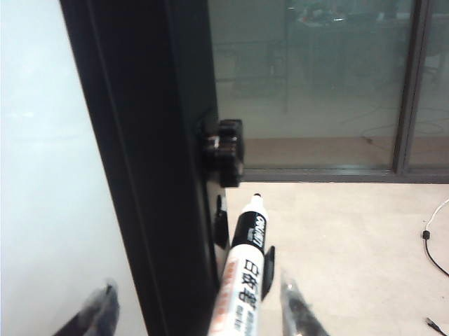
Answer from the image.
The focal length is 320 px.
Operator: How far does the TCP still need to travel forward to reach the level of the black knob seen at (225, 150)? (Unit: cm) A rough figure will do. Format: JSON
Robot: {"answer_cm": 2}
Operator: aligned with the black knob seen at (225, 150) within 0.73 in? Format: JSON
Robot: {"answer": false}
